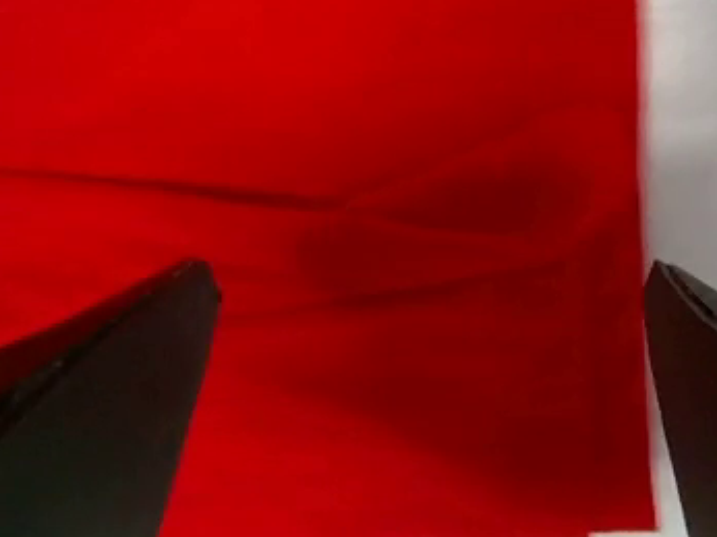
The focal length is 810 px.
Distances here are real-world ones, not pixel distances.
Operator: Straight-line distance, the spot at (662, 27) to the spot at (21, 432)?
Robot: about 15.6 centimeters
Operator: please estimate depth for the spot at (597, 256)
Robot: about 20.0 centimeters
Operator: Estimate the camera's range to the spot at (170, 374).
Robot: about 13.4 centimeters
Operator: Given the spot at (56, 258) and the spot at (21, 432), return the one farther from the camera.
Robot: the spot at (56, 258)
